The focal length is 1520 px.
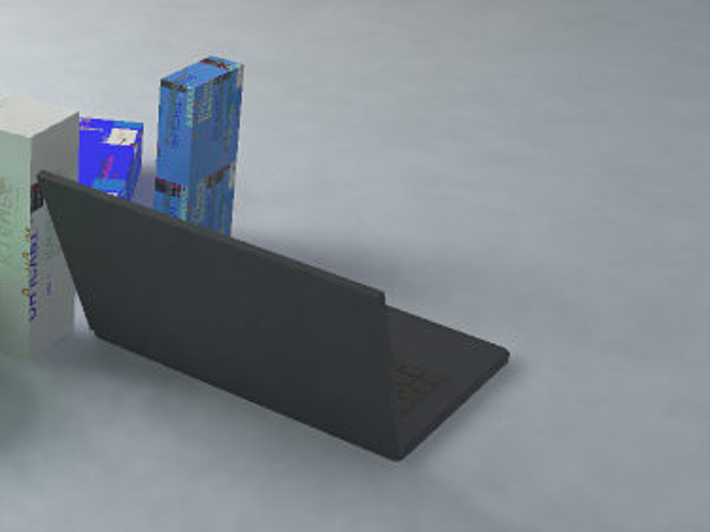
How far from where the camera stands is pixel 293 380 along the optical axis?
1.211 metres

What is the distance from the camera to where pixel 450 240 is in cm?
159.6

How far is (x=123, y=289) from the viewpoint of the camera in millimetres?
1252

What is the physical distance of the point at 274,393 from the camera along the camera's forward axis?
124.2cm

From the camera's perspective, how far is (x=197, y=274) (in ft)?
3.850

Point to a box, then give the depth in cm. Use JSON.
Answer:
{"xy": [199, 142], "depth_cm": 142.7}

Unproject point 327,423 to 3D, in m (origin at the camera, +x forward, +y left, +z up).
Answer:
(1.232, 0.022, -0.127)

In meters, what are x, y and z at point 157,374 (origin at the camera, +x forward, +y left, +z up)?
(1.295, 0.169, -0.093)

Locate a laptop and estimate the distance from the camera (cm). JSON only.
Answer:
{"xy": [263, 323], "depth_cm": 117.4}

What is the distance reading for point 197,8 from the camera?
2.205 m

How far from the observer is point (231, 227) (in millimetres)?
1539

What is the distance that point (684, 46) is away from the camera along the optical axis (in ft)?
7.405
